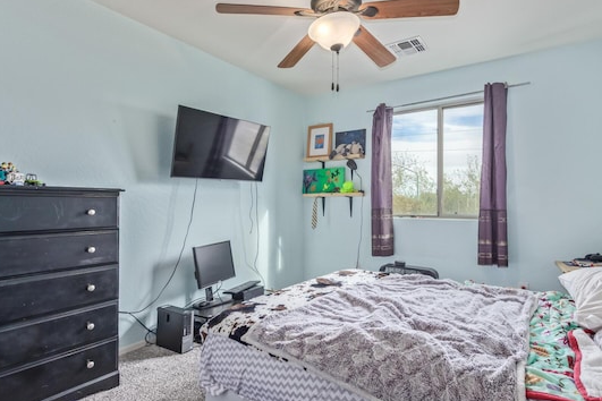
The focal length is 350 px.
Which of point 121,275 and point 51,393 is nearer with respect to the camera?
point 51,393

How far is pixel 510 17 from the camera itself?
2.51 metres

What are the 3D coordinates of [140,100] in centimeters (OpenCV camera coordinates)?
(-130, -81, 291)

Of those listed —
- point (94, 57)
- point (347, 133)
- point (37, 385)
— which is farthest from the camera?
point (347, 133)

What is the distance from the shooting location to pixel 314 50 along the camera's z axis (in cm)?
318

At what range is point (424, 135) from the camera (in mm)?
3735

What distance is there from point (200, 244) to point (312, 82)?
86.6 inches

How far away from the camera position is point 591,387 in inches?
40.1

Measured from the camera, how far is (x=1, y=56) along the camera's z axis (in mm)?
2220

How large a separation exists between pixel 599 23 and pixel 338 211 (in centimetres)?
293

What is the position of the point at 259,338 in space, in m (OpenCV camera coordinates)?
(-0.19, 0.63, 1.57)

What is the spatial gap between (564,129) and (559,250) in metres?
1.07

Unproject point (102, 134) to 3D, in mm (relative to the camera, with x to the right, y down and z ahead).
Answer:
(-1476, -494, 2687)

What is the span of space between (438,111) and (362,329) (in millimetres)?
2892

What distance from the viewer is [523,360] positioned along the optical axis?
1216 mm

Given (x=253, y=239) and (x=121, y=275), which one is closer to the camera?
(x=121, y=275)

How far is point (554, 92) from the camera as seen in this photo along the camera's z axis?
117 inches

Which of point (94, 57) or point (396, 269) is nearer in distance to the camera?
point (94, 57)

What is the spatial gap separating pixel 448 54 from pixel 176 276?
10.6ft

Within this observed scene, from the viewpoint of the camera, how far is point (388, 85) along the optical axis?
392 cm

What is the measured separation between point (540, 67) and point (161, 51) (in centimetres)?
335

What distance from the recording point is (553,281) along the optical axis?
2942mm

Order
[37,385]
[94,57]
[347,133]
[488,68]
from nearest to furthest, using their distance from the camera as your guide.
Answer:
[37,385]
[94,57]
[488,68]
[347,133]
